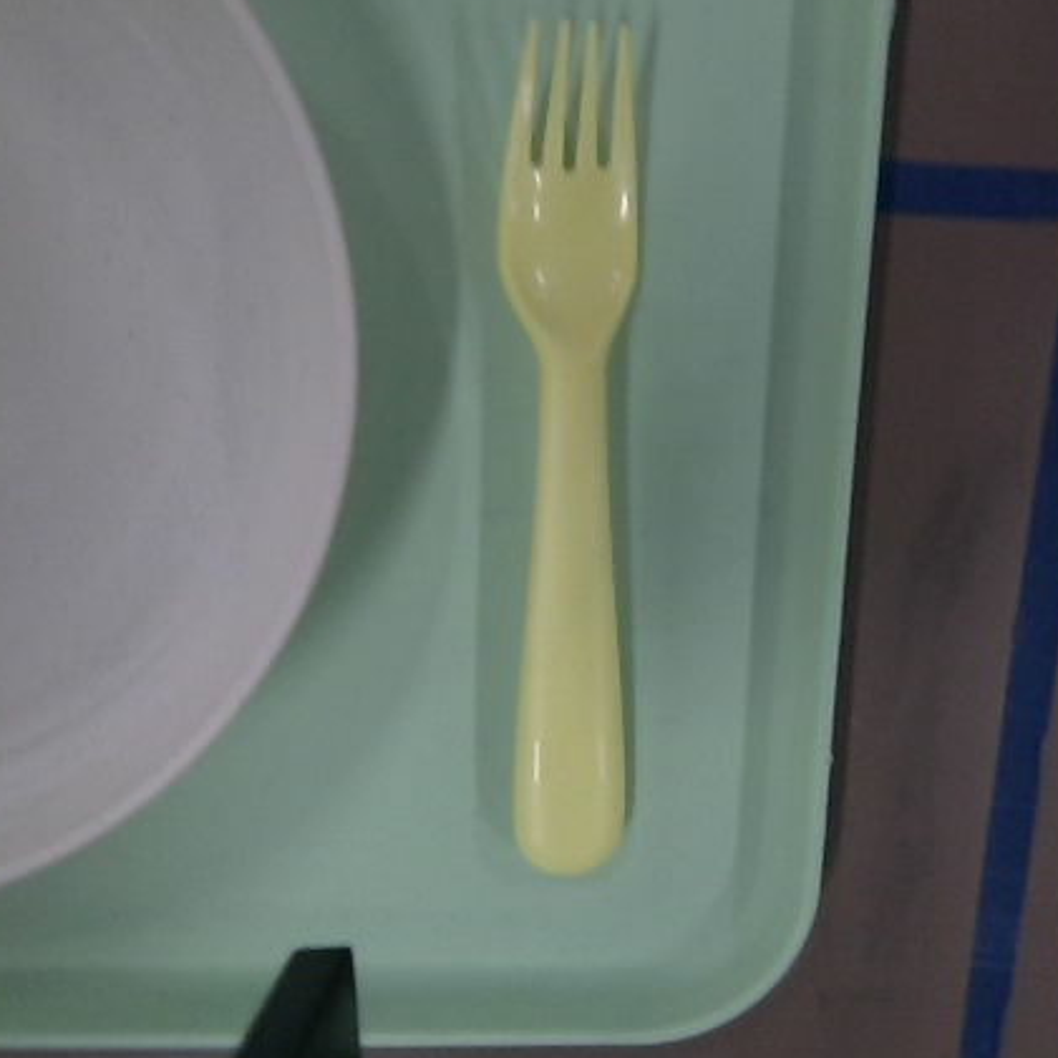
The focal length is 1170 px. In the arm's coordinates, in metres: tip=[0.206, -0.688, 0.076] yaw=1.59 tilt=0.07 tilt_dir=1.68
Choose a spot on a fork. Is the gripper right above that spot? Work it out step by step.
Fork: pixel (570, 248)
Where the gripper would land: (653, 798)
Gap right in the image ≈ -0.014 m
Gap up in the image ≈ 0.107 m
Image right, in the arm's axes = (cos(yaw), sin(yaw)) = (cos(1.59), sin(1.59)) = (-0.019, 1.000)
Image up, in the arm's axes = (-sin(yaw), cos(yaw)) = (-1.000, -0.019)
Move = gap right × image right + gap up × image up = -0.014 × (-0.019, 1.000) + 0.107 × (-1.000, -0.019) = (-0.107, -0.016) m
New position = tip + move = (0.206, -0.688) + (-0.107, -0.016) = (0.099, -0.704) m
Distance to move = √((-0.107)² + (-0.016)²) = 0.108 m
Lined up (within 0.02 m)? 0.108 ≥ 0.02, so no
